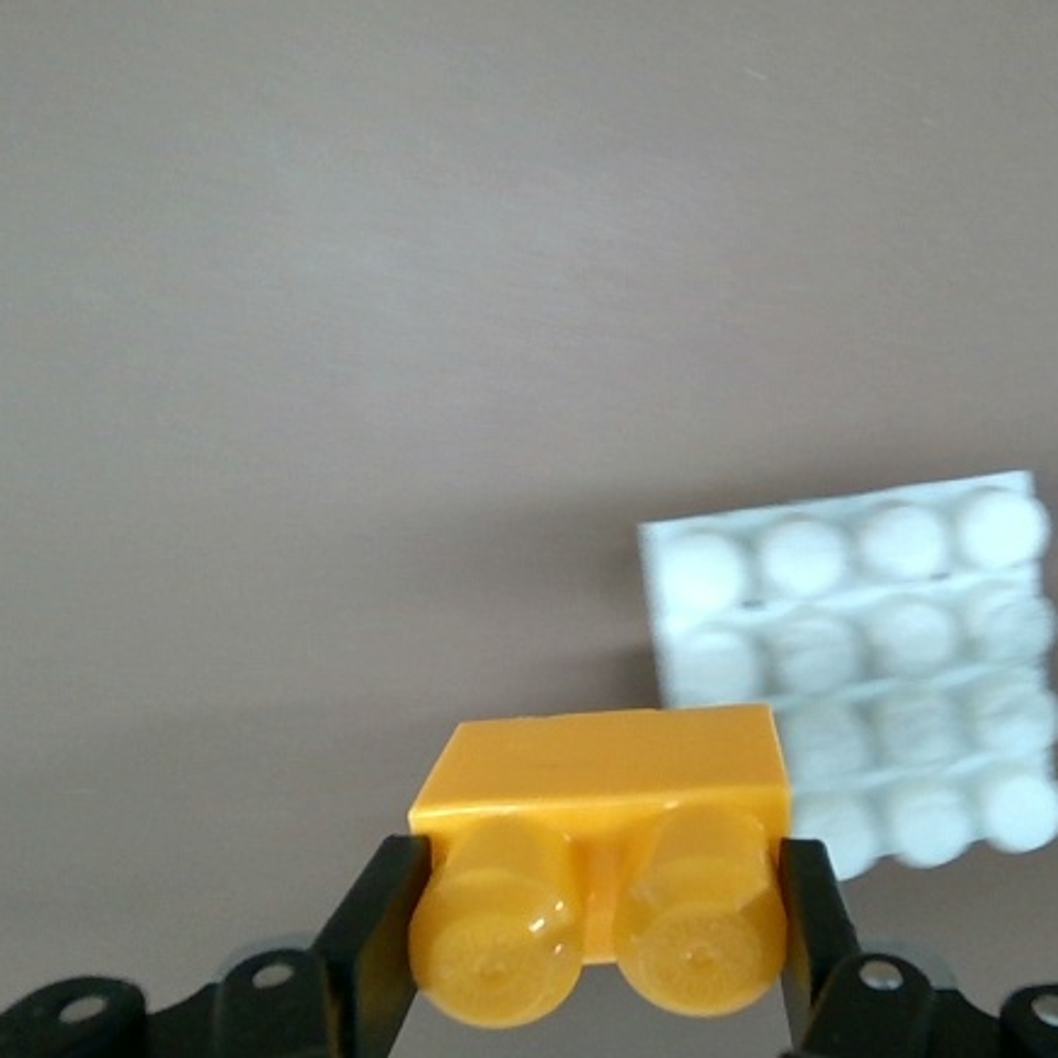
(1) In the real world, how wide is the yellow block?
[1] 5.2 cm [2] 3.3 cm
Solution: [1]
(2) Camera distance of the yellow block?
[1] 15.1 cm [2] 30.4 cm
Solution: [1]
